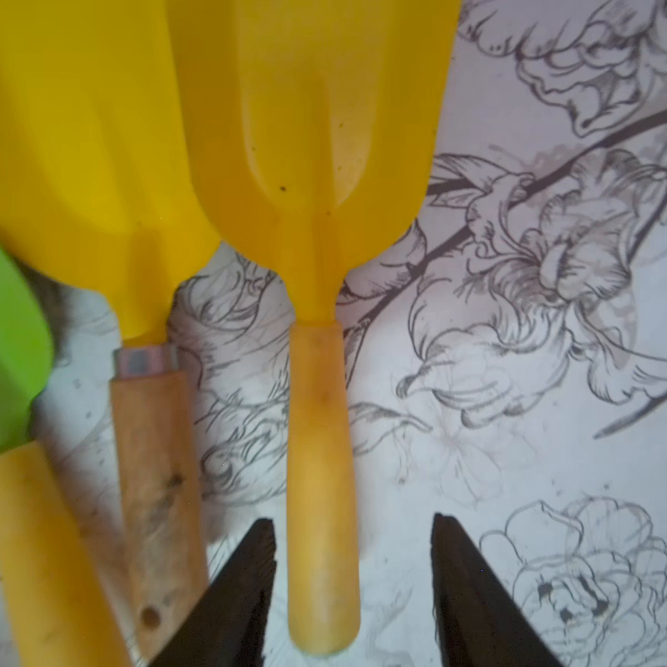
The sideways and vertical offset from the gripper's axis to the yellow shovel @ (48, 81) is 83 mm to the left and 98 mm up.
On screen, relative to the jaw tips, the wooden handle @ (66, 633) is lower.
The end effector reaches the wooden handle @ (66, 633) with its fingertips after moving 86 mm to the left, 37 mm down and 2 mm back.
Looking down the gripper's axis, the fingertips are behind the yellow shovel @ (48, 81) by 53 mm.
